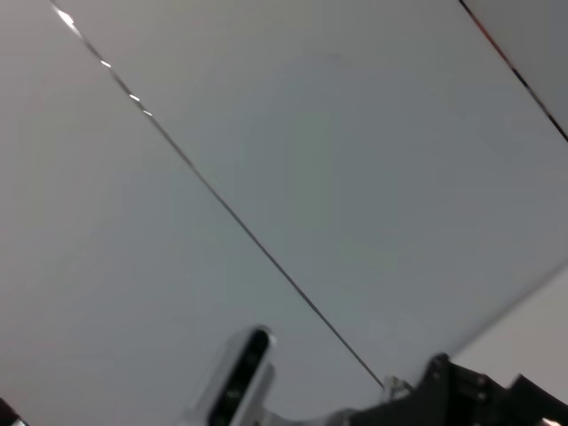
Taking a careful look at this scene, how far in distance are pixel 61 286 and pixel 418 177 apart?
0.50m

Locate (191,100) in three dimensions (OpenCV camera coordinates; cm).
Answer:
(-12.9, -14.8, 70.3)

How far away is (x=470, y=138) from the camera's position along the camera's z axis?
729 mm

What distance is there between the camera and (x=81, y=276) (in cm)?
72.2

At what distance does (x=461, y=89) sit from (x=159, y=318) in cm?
51.0

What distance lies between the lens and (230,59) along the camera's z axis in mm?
699

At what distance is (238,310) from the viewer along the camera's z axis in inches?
29.07

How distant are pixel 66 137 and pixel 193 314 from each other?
11.27 inches

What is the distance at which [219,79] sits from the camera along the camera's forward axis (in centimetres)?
70.1

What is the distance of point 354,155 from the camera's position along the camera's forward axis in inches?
28.45

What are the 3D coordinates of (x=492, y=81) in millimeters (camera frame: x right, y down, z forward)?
(269, -177, 722)

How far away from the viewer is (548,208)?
0.74 meters

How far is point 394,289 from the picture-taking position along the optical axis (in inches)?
29.40

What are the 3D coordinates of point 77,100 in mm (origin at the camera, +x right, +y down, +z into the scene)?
(-272, -146, 695)

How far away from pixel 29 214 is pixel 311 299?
390 millimetres

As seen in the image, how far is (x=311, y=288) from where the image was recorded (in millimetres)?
741

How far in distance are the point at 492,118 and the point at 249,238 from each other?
364mm

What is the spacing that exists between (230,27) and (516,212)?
17.95 inches
